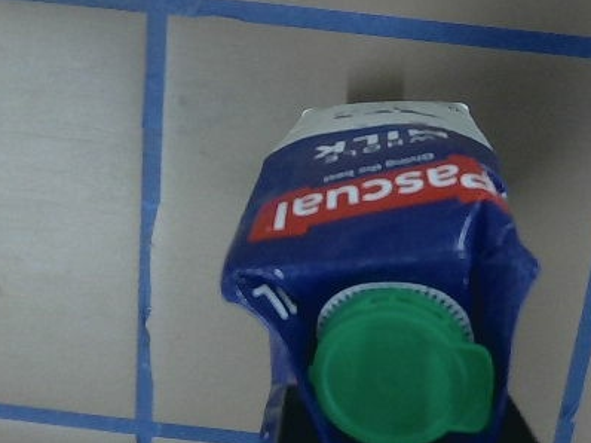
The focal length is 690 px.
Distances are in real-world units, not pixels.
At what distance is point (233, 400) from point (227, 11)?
214mm

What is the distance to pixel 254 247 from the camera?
0.146 meters

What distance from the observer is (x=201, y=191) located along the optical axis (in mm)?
361

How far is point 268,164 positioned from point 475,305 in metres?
0.078

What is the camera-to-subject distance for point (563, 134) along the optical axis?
332 mm

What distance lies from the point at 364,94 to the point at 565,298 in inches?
5.97

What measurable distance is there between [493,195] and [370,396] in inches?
1.88

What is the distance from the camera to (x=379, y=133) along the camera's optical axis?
0.613 ft

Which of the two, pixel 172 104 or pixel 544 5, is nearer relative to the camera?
pixel 544 5

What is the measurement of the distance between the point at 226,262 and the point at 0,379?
316 millimetres

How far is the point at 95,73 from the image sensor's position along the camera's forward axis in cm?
34.7

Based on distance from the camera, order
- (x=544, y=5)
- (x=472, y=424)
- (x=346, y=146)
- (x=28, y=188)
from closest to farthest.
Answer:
(x=472, y=424) < (x=346, y=146) < (x=544, y=5) < (x=28, y=188)

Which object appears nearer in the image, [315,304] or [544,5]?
[315,304]

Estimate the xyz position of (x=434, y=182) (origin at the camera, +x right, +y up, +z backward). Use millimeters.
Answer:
(30, 8, -147)

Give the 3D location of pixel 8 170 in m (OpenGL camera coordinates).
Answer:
(-0.149, 0.027, -0.368)

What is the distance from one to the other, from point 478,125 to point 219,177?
0.134 m

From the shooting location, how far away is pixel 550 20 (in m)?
0.315

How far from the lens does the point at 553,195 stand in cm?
34.3

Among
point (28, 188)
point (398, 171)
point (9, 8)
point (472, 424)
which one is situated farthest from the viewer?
point (28, 188)

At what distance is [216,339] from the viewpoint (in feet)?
1.275

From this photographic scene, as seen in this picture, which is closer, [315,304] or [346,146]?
[315,304]

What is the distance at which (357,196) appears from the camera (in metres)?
0.150

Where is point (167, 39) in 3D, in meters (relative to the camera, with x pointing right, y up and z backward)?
(-0.063, 0.089, -0.337)
